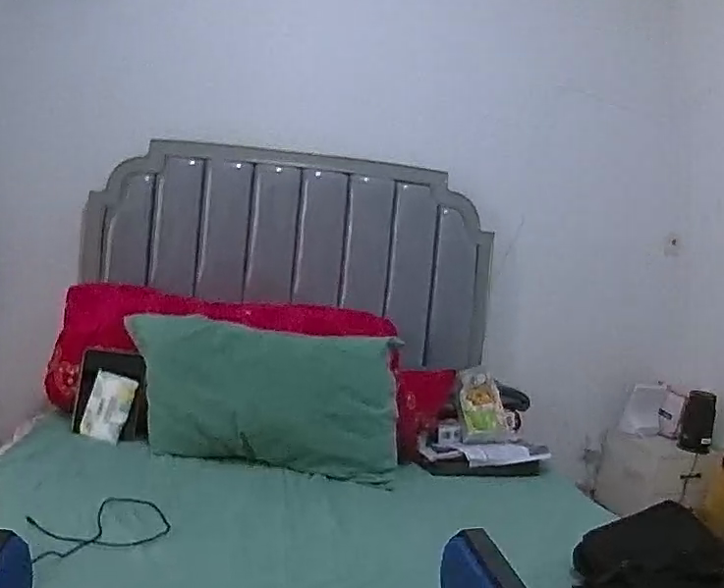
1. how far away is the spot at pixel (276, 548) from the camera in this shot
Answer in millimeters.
987 mm
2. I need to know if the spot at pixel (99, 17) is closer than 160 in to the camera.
yes
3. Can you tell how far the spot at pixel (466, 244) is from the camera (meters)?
2.240 m
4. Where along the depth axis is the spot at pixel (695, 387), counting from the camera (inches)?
97.3 in
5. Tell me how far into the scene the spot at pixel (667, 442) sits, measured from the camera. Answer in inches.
92.4 in
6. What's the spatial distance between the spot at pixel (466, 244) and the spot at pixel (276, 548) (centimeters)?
149.8 cm
